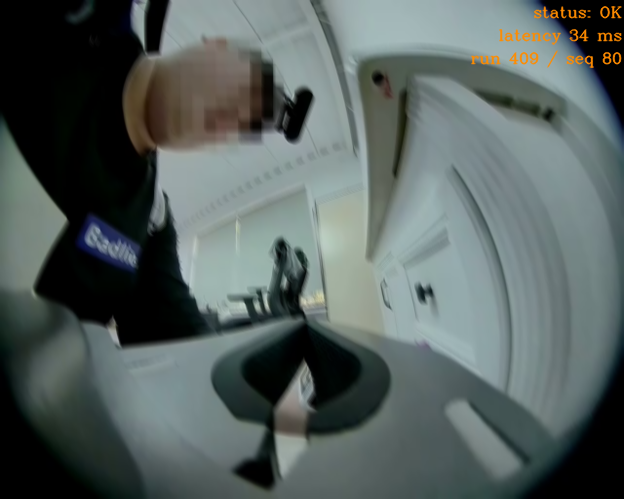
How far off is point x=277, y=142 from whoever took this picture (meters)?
2.11 m

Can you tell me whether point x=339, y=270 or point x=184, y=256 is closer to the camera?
point x=339, y=270

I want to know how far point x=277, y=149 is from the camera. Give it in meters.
2.25 m

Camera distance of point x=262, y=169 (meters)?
2.62 m

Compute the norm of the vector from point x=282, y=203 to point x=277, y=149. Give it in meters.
1.03 m

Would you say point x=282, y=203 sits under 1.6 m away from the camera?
no

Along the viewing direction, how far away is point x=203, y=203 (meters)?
3.09 m

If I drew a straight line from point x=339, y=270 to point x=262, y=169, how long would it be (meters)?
2.44 m

